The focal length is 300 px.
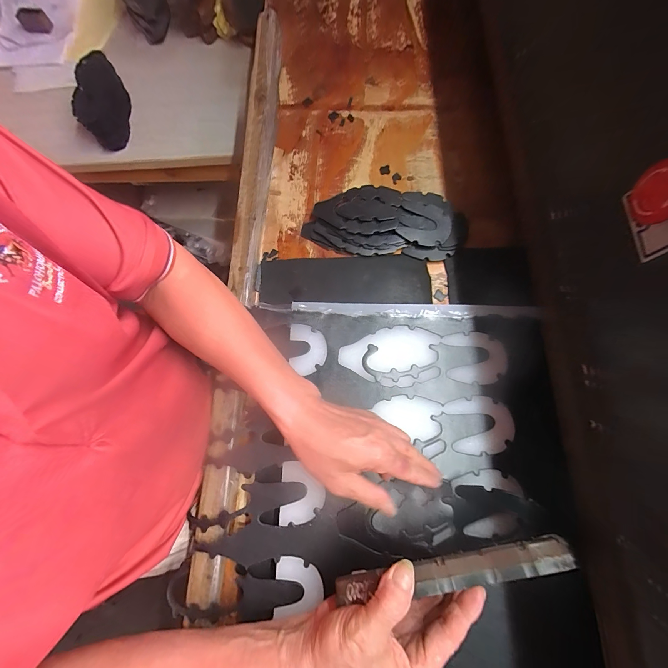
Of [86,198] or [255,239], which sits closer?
[86,198]

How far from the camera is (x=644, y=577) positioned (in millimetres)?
232

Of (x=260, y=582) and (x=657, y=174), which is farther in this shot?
(x=260, y=582)

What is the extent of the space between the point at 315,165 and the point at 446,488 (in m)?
0.492

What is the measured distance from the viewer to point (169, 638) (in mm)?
262

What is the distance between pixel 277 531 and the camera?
1.050 ft

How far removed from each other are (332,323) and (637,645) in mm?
377

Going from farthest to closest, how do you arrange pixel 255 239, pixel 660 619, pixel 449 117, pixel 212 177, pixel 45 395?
pixel 212 177
pixel 449 117
pixel 255 239
pixel 660 619
pixel 45 395

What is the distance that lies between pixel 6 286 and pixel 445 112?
60.5 cm

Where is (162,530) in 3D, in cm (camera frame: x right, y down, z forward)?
(-17.1, 19.5, 29.5)

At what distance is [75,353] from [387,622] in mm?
288

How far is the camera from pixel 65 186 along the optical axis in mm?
224

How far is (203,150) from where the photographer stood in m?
0.752

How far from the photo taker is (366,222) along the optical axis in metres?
0.425

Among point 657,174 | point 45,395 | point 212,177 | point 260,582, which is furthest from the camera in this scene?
point 212,177

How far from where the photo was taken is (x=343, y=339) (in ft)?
1.224

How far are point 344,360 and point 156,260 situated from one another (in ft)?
0.746

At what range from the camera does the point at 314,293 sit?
405mm

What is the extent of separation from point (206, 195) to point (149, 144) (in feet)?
1.781

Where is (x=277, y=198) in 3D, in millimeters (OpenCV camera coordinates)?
(-90, -215, 469)

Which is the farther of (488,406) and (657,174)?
(488,406)

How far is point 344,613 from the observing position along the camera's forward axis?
0.784ft

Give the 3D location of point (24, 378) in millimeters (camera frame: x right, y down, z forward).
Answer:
(-166, 24, 159)
